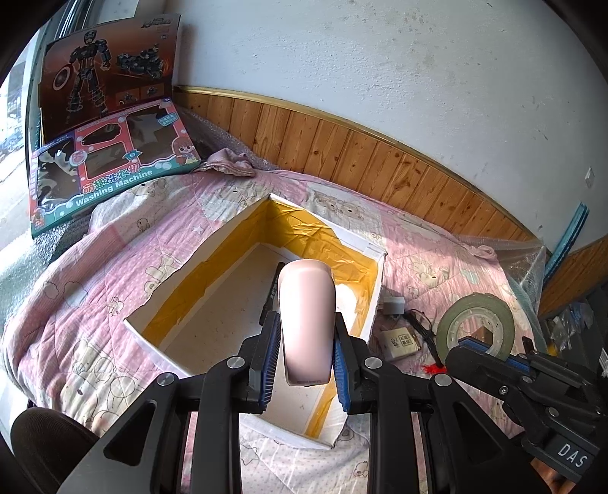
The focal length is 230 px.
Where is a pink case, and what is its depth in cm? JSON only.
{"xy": [307, 288], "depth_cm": 9.3}
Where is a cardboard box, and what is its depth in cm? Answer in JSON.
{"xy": [197, 318], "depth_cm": 31.9}
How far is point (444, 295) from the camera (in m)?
0.532
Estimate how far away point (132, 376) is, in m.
0.221
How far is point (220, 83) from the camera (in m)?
0.549
